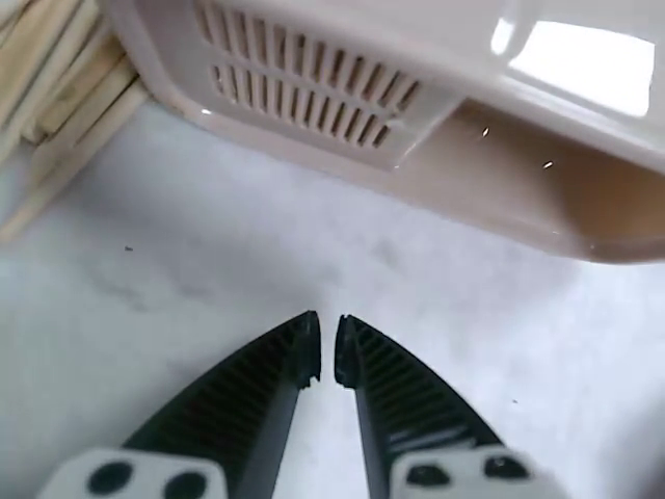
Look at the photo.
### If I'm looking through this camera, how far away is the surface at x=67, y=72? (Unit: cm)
15.6 cm.

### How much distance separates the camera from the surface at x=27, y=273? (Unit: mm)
154 mm.

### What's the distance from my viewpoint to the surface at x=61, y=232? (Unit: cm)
15.7 cm.

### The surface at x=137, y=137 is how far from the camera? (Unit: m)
0.164 m.

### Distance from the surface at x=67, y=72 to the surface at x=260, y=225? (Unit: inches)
3.2 in.

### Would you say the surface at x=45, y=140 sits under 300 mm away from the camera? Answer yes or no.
Yes.

